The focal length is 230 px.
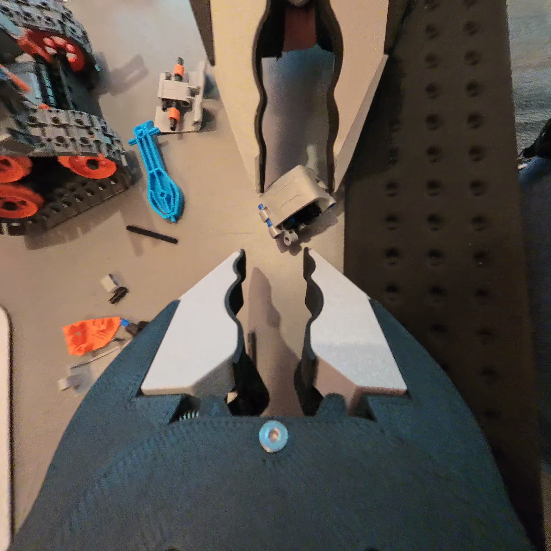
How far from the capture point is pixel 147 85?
21.1 centimetres

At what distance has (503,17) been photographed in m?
0.15

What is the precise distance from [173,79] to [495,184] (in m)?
0.25

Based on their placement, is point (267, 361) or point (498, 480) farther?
point (267, 361)

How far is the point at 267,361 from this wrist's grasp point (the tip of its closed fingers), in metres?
0.08

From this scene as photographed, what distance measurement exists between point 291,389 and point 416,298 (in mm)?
100

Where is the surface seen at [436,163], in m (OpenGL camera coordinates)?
(0.098, 0.069, -0.141)

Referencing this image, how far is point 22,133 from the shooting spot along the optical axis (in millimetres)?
119

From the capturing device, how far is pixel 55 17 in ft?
0.60

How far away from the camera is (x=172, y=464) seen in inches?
1.77

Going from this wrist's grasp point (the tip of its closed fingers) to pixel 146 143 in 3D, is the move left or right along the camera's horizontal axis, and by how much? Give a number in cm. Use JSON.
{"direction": "left", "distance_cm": 10.5}

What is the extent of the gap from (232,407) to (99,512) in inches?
5.17

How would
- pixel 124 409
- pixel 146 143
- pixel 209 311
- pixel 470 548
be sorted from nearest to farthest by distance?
pixel 470 548 < pixel 124 409 < pixel 209 311 < pixel 146 143

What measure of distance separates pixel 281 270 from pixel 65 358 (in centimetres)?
19.4

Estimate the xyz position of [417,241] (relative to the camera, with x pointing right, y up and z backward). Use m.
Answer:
(0.085, 0.020, -0.138)

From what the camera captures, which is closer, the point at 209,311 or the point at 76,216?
the point at 209,311

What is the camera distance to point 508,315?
0.13m

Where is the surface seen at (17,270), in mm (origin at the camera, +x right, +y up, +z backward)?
(-235, 5, -211)

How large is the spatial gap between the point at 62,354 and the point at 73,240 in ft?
0.32

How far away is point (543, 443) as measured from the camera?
0.14m

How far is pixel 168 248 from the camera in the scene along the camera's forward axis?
188 millimetres

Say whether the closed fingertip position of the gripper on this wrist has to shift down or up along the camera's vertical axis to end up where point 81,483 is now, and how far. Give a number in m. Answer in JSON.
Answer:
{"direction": "down", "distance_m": 0.057}

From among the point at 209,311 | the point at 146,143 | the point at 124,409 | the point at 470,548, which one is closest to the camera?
the point at 470,548

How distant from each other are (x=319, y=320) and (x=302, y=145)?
15.1 cm

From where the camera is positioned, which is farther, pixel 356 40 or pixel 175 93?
pixel 175 93

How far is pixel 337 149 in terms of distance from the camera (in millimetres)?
124

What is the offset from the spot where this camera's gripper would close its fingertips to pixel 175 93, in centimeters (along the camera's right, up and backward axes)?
(-8.1, 13.2, -3.6)
